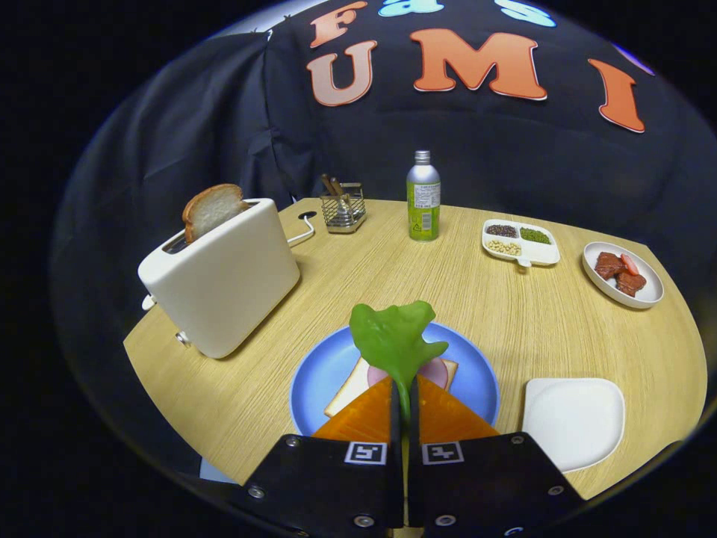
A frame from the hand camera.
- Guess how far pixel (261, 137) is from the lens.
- Approximately 873 millimetres
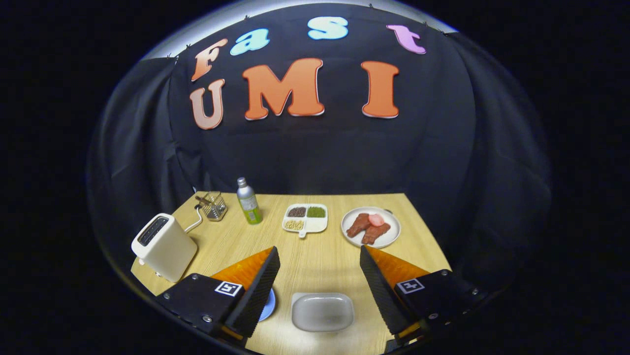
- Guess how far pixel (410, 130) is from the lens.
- Approximately 588 millimetres
